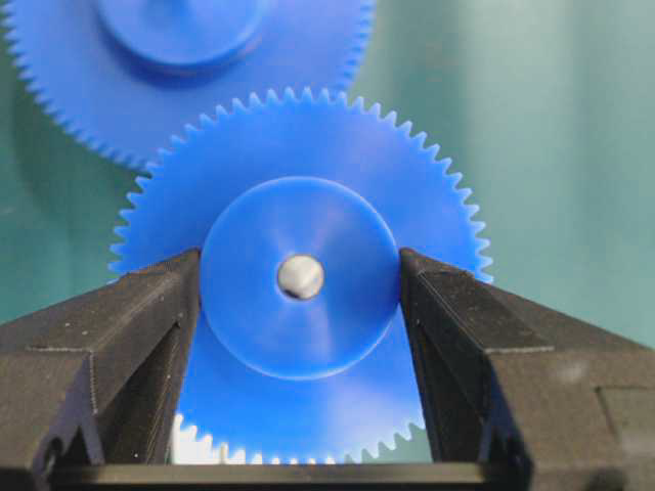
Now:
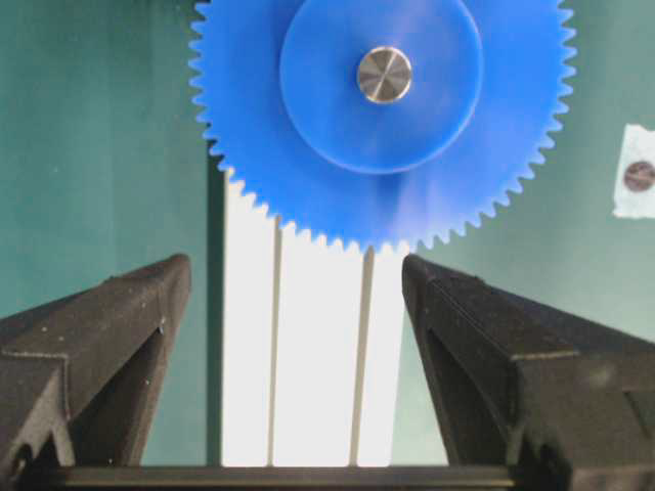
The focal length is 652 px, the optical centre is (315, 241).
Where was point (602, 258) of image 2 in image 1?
hidden
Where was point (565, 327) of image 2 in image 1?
on the gripper
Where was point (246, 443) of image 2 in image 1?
out of view
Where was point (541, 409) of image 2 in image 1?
on the gripper
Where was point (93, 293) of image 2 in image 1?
on the gripper
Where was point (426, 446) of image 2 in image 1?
out of view
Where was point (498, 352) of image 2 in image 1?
on the gripper
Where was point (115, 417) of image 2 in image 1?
on the gripper
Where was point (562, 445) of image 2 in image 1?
on the gripper
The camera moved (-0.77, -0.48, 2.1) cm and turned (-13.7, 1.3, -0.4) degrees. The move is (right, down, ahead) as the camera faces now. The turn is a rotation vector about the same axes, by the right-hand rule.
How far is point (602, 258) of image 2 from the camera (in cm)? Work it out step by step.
Match in image 1: hidden, so can't triangulate
Estimated depth ~ 22.8 cm
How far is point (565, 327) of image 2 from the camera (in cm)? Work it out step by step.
Match in image 1: it moves with the camera, so can't triangulate
Estimated depth ~ 10.8 cm
